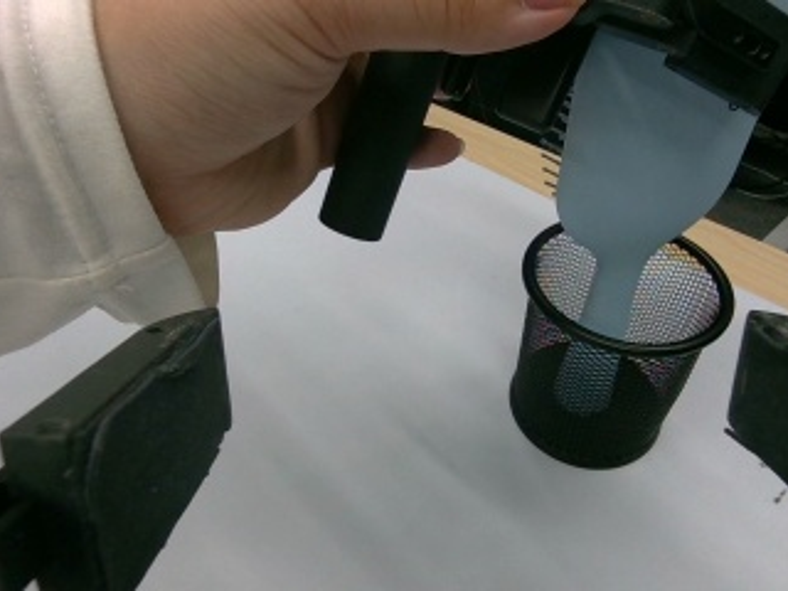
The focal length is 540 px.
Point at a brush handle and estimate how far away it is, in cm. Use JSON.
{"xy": [400, 80], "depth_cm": 16.7}
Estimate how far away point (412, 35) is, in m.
0.113
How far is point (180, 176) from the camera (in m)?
0.139
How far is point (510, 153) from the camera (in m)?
0.548
